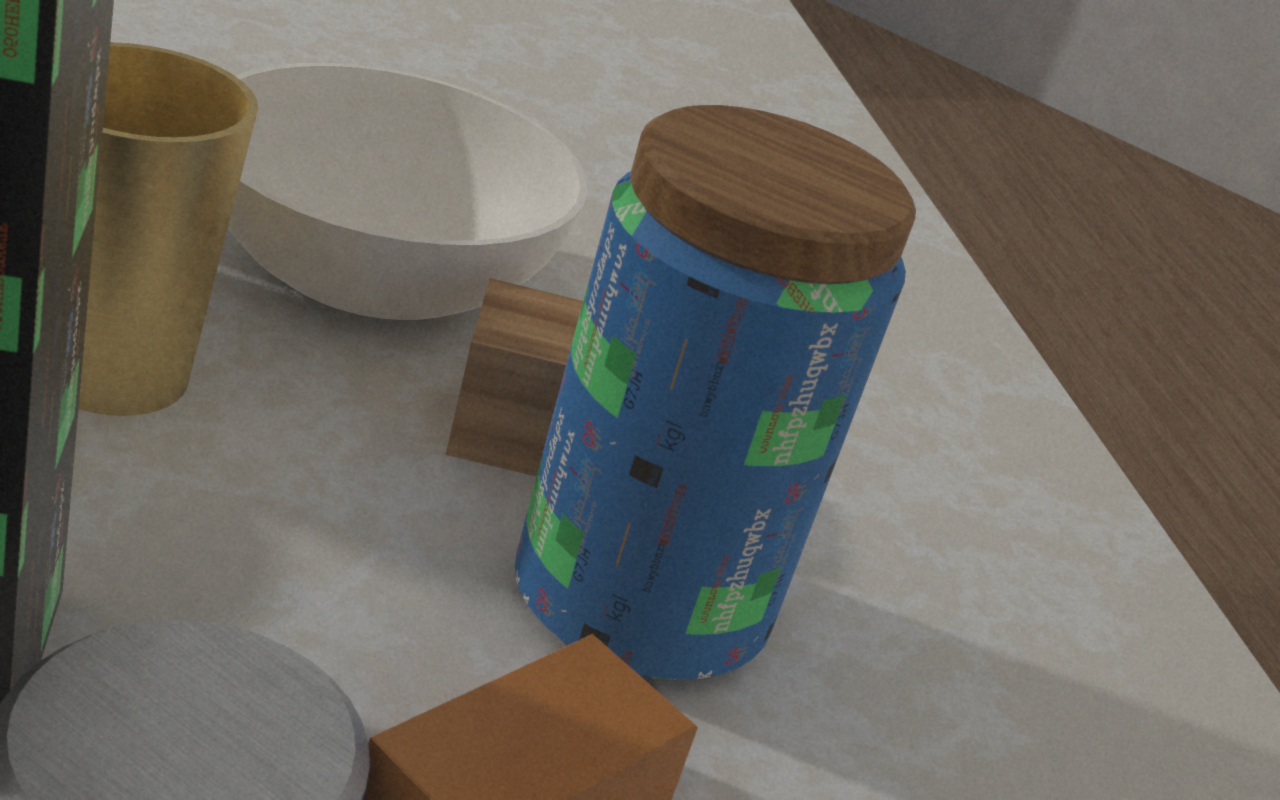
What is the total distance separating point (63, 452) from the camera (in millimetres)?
411

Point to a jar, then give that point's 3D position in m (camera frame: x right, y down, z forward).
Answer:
(710, 386), at (0.018, -0.003, 0.431)

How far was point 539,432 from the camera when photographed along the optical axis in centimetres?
55.3

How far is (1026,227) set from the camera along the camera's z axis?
2491 mm

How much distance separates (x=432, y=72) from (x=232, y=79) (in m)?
0.318

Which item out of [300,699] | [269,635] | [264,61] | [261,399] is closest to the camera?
[300,699]

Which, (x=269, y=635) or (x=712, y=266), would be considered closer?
(x=712, y=266)

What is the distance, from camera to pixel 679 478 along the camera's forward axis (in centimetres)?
44.6

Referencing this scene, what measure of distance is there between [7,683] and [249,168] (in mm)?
305

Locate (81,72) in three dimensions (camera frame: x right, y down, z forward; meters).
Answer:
(-0.114, -0.067, 0.340)

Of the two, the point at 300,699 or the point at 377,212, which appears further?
the point at 377,212

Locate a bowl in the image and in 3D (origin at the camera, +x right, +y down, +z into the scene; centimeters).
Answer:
[398, 185], at (-9.9, -8.8, 68.4)

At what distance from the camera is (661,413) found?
0.439 metres

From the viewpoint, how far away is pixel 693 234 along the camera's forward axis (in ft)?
1.371

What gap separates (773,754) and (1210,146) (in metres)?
2.612

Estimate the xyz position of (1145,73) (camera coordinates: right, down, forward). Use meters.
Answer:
(0.873, -0.564, 2.881)

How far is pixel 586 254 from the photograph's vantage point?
70.7 centimetres

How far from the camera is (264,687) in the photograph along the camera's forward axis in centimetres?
39.9

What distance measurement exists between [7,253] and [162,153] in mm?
158
